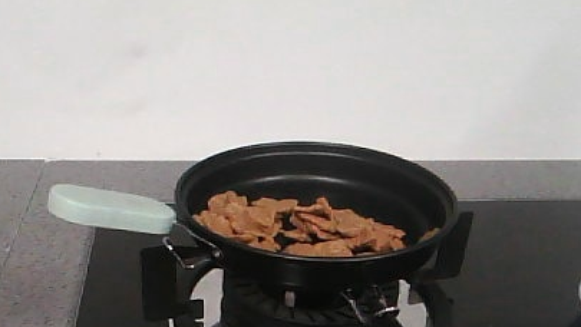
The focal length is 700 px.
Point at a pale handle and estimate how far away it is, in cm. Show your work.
Pixel: (91, 207)
Opposite edges: (49, 200), (174, 220)
Span in the image = √((174 − 49)² + (220 − 200)²) = 127 px
Physical span ≈ 6.2 cm
Depth = focal length × physical span ÷ span in the image = 700 × 6.2 ÷ 127 = 34.2 cm
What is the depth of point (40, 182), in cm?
63.0
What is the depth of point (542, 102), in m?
0.684
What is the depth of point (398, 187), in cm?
46.2
